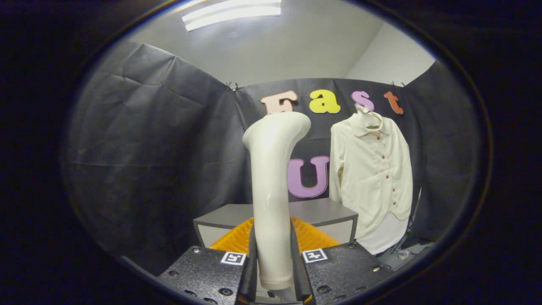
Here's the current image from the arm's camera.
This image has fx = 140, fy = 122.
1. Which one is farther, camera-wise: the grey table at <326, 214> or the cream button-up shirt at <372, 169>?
The cream button-up shirt is the more distant one.
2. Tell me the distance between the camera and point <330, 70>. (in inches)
Roughly 74.0 inches.
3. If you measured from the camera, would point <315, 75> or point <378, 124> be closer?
It's point <378, 124>.
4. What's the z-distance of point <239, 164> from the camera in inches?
Its depth is about 31.1 inches.
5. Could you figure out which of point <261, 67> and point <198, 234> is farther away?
Point <261, 67> lies farther out.
